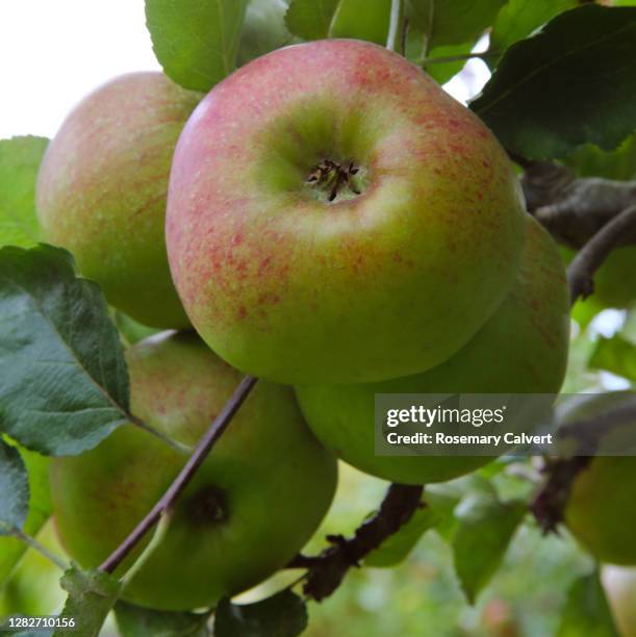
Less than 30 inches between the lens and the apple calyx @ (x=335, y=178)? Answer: yep
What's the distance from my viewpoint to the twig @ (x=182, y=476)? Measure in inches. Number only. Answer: 14.5
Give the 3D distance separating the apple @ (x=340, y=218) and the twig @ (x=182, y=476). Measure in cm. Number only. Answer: 9.1
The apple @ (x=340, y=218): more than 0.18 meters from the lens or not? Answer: yep
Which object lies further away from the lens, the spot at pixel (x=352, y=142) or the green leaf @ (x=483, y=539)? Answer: green leaf @ (x=483, y=539)
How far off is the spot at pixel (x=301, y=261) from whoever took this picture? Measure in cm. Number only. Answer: 31.6
